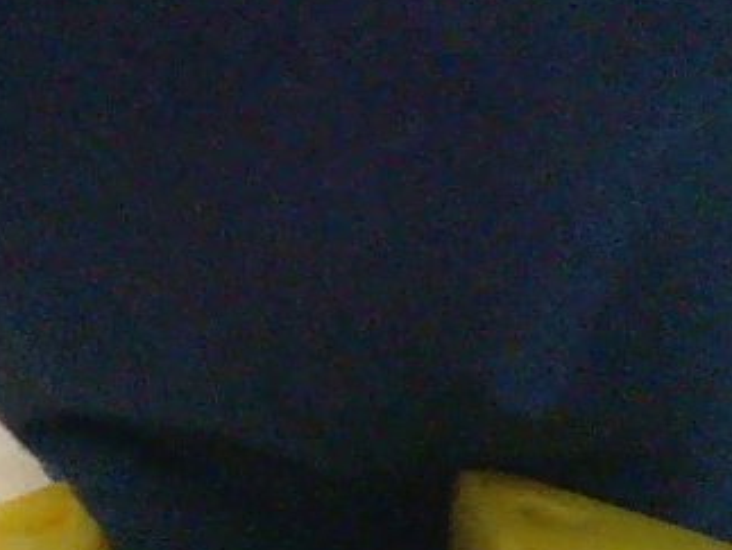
<question>Give the depth of the spot at 116,451 relative to the camera. Tell me briefly.</question>
<answer>It's 9.0 centimetres away.</answer>
<question>Tell me how far into the scene the spot at 474,523 sits, measured from the camera. Tell me briefly.</question>
<answer>The camera is 8.5 centimetres from the spot at 474,523.</answer>
<question>Where along the depth axis is the spot at 78,100, counting from the camera? Tell me briefly.</question>
<answer>Looks like 8.2 centimetres.</answer>
<question>i need the depth for the spot at 75,268
Tell me briefly.</question>
<answer>8.6 centimetres from the camera.</answer>
